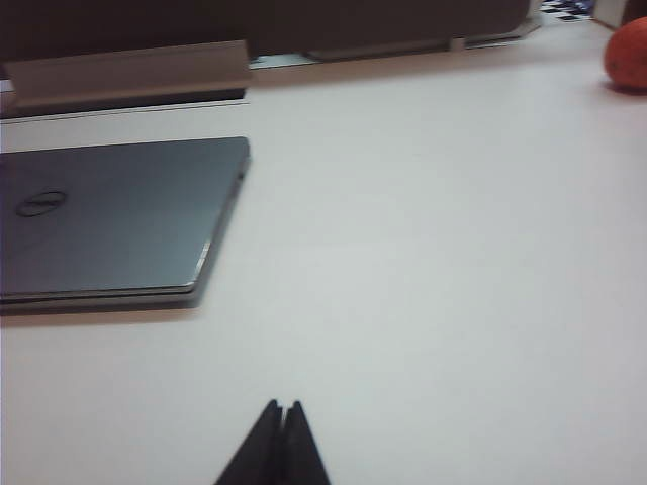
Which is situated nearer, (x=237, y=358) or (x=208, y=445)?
(x=208, y=445)

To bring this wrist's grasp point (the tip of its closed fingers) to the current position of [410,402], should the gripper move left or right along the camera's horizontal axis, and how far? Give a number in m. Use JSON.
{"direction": "right", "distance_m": 0.050}

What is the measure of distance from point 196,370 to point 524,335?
187 millimetres

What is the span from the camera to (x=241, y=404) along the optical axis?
0.792 ft

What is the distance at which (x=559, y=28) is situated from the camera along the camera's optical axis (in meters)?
0.76

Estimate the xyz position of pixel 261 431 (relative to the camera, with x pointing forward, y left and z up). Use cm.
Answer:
(8.8, 1.3, -3.6)

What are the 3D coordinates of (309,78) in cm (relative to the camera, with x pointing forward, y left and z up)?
(67.3, 2.9, 23.8)

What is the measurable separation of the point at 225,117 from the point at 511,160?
344 mm

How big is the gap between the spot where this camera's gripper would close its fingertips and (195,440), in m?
0.16

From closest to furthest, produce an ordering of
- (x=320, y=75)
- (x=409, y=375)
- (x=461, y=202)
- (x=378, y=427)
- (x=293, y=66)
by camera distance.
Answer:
(x=378, y=427)
(x=409, y=375)
(x=461, y=202)
(x=320, y=75)
(x=293, y=66)

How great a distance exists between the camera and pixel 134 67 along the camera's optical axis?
690 mm

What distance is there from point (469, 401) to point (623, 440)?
2.66 inches

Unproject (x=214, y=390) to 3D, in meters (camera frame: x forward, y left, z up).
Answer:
(0.250, 0.062, -0.081)

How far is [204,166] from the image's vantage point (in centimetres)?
42.5

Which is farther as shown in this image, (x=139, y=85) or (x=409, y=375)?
(x=139, y=85)

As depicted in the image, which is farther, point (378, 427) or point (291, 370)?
point (291, 370)

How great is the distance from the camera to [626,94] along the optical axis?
0.52 meters

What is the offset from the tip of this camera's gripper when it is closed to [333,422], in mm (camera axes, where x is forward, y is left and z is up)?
(133, -11, -53)

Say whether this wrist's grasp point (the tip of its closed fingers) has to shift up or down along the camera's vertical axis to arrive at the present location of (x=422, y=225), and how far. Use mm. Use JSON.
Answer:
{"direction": "up", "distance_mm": 49}

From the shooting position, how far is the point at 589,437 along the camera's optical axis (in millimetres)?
210

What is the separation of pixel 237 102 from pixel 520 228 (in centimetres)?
42.4

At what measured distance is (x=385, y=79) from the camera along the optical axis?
2.096 feet

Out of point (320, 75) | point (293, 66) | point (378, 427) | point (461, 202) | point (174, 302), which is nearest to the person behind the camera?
point (378, 427)

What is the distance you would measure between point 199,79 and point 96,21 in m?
0.17

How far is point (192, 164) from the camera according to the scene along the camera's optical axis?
1.415 ft

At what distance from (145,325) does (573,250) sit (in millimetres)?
290

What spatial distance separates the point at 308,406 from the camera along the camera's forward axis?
9.31 inches
